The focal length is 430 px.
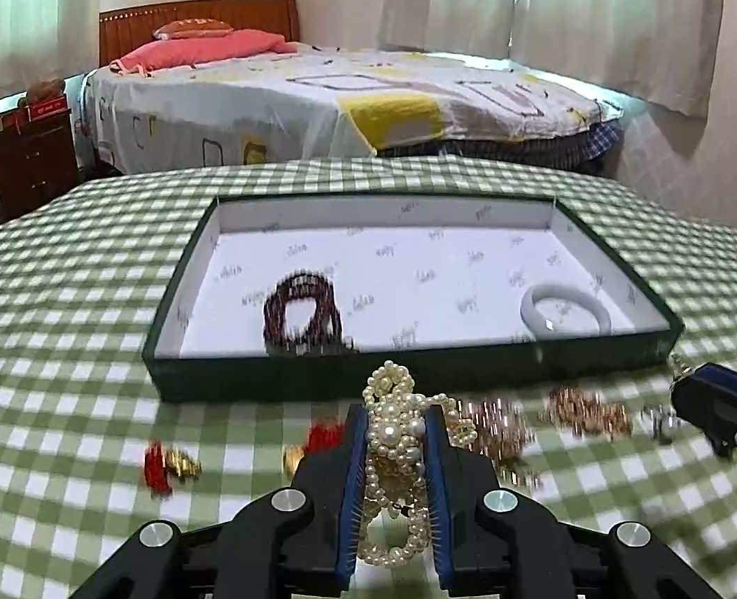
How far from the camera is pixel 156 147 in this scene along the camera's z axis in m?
1.109

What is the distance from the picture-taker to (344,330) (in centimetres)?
27.2

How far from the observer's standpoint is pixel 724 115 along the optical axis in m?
1.126

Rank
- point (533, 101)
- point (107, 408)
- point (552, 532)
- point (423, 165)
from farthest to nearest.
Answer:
1. point (533, 101)
2. point (423, 165)
3. point (107, 408)
4. point (552, 532)

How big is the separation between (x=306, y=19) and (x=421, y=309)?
2.938 metres

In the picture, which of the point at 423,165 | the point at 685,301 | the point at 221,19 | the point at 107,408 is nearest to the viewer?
the point at 107,408

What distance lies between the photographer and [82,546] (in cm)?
13.9

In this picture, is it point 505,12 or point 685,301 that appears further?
point 505,12

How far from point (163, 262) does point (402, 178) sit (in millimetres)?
279

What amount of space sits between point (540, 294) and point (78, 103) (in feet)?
7.972

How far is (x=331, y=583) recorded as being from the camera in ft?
0.196

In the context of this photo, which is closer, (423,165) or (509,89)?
(423,165)

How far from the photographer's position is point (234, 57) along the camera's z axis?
1.828 metres

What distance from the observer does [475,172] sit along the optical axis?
0.609 m

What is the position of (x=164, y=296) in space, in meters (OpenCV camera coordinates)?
(-0.121, -0.003, 0.237)

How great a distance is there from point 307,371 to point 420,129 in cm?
60.9

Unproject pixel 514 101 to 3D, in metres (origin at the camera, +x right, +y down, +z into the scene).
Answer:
(0.403, -0.563, 1.076)

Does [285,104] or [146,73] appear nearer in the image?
[285,104]

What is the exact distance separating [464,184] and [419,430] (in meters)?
0.418

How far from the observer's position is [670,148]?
1357mm

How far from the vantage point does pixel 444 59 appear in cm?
178.2

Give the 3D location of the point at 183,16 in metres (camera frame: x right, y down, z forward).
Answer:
(-1.110, -1.658, 1.962)

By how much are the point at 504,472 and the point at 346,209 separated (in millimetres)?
267
